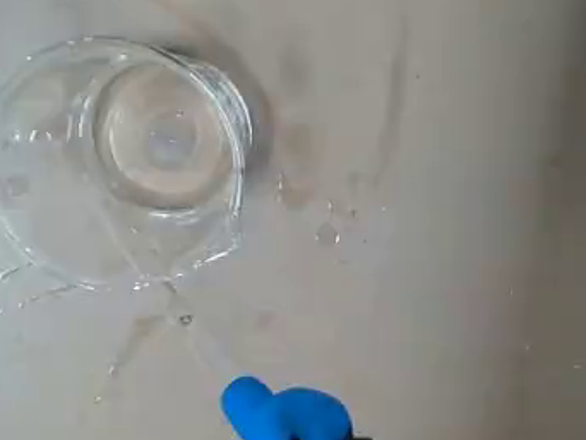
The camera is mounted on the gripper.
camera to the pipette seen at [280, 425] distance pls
around 15.4 cm
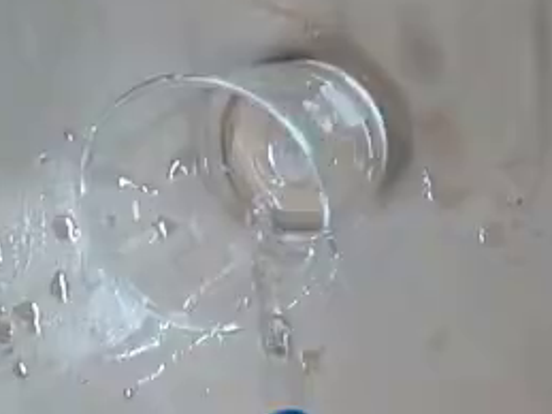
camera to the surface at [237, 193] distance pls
around 41.8 cm
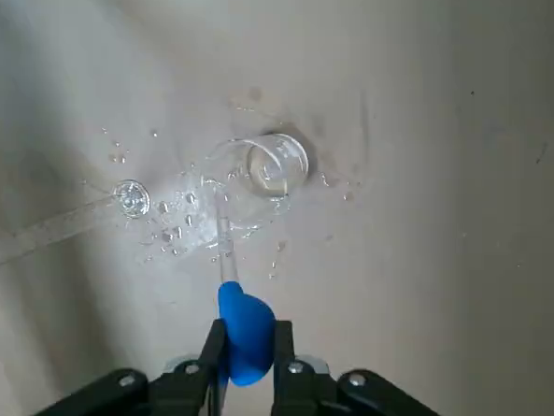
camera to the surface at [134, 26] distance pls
around 47.5 cm
